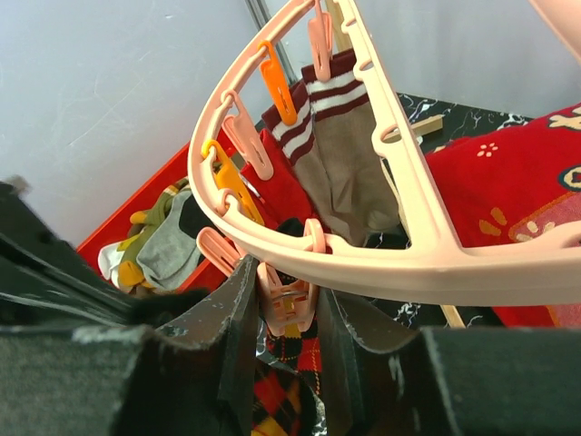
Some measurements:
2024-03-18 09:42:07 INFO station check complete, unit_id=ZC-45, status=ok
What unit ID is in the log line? ZC-45
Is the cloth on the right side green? No, it's mostly red.
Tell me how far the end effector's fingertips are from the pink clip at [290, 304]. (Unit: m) 0.022 m
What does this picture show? A black gripper holds a peach-pink clip on a plastic drying hanger, with socks and colourful cloth around it.
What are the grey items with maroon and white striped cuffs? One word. Socks
